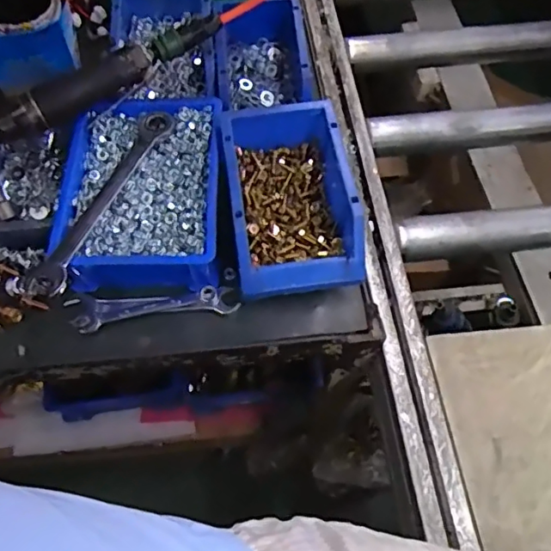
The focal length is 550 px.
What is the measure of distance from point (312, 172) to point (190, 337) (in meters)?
0.205

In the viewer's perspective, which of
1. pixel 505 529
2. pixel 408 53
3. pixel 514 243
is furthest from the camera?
pixel 408 53

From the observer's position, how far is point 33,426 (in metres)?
0.826

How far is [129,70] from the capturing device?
523 millimetres

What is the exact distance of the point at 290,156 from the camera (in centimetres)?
56.5

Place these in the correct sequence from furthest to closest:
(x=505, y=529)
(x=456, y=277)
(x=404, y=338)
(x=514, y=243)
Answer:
1. (x=456, y=277)
2. (x=514, y=243)
3. (x=404, y=338)
4. (x=505, y=529)

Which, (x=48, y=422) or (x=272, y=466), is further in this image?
(x=272, y=466)

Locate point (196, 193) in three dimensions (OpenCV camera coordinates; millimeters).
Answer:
(-76, -78, 518)

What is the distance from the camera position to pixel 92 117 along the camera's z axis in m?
0.528

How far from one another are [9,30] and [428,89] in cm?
70.9

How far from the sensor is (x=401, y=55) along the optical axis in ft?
2.326

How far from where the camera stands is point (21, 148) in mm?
550

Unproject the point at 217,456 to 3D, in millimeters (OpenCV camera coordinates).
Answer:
(-97, 297, 929)

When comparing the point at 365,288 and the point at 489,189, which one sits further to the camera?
the point at 489,189

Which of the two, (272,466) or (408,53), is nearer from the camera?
(408,53)

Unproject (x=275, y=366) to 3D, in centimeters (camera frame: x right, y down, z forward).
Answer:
(-0.1, 13.7, 85.0)

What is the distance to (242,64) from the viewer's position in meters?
0.627

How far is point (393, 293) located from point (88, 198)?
1.004ft

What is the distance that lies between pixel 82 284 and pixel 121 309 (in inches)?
1.79

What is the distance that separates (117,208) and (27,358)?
0.507ft

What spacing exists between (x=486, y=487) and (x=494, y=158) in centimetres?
58.7

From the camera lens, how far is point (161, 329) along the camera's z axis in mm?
495

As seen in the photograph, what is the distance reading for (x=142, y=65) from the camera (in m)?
0.525
